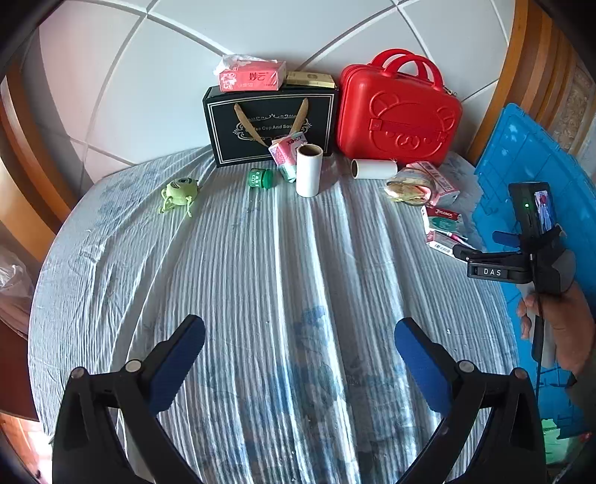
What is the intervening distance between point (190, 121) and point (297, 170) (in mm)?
356

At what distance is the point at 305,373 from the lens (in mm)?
278

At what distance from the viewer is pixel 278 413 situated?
0.807 ft

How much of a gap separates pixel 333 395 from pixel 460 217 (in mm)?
447

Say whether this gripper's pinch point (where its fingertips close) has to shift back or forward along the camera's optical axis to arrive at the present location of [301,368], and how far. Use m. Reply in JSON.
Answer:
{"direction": "forward", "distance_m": 0.151}

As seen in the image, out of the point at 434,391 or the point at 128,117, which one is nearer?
the point at 434,391

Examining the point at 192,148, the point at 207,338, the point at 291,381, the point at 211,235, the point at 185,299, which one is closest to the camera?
the point at 291,381

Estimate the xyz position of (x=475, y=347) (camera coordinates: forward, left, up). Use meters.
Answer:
(0.285, -0.313, -0.167)

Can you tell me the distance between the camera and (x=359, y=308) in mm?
330

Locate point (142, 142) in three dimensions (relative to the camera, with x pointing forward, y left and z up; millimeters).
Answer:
(492, 446, 317)

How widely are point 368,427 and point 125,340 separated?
15.45 inches

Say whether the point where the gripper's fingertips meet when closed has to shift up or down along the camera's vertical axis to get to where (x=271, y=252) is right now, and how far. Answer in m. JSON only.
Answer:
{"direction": "up", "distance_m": 0.033}

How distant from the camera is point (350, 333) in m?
0.309

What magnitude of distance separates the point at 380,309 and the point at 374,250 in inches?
4.34

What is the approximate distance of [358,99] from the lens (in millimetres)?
370

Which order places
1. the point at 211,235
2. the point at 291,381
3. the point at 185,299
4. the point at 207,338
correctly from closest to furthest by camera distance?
the point at 291,381, the point at 207,338, the point at 185,299, the point at 211,235

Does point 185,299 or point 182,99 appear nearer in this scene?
point 185,299

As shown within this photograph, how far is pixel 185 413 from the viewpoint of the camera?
233 mm

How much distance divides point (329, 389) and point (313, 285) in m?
0.160

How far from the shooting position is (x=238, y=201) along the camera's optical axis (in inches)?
17.41

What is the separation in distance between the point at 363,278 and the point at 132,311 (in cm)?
39.3

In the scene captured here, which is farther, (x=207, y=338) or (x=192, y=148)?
(x=192, y=148)

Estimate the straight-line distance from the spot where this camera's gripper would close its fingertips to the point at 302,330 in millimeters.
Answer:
196

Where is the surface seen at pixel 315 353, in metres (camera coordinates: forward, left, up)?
(0.293, -0.025, -0.140)

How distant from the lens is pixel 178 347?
8.2cm

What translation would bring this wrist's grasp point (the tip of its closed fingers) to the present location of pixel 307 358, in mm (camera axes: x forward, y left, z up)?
(159, -13, -111)

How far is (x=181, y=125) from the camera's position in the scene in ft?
1.617
